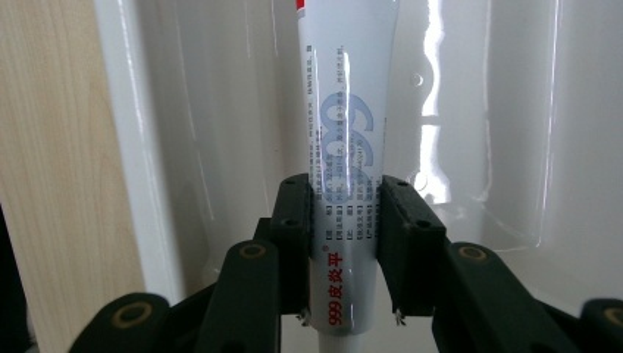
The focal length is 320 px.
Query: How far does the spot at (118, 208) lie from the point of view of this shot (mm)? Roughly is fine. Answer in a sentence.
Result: Seen from the camera, the spot at (118, 208) lies at a depth of 191 millimeters.
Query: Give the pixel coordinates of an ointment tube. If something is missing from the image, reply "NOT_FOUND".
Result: (348, 111)
